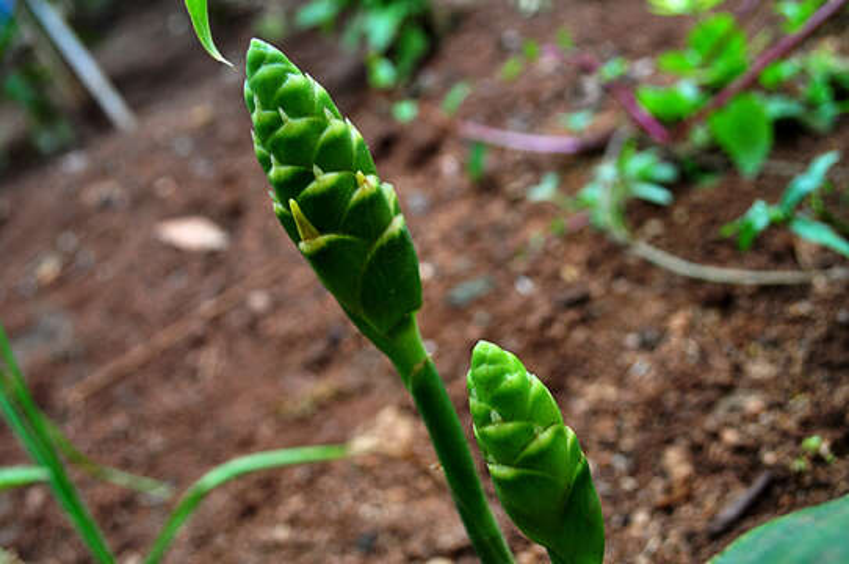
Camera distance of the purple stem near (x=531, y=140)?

58.7 cm

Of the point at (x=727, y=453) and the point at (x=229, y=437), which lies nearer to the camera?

the point at (x=727, y=453)

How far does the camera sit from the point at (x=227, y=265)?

64.9 cm

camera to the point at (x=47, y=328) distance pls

66.9 cm

